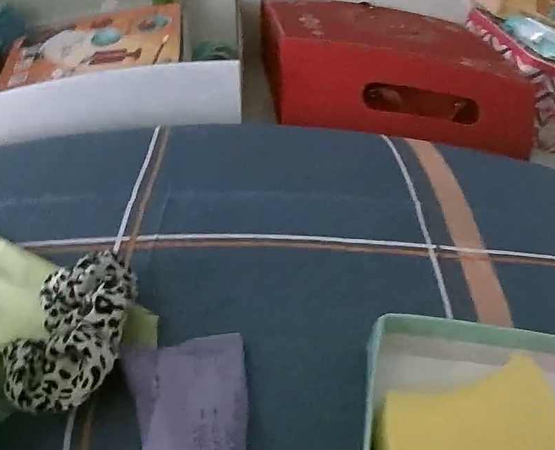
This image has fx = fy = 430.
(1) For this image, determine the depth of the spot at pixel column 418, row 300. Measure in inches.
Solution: The depth is 9 in.
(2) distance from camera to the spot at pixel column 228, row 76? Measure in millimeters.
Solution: Approximately 394 mm.
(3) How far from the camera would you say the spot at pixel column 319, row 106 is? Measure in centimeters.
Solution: Its depth is about 46 cm.
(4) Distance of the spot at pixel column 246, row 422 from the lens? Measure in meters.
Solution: Roughly 0.17 m from the viewpoint.
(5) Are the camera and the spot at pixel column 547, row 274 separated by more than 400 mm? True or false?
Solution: false
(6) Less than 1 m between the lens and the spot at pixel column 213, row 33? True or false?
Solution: true
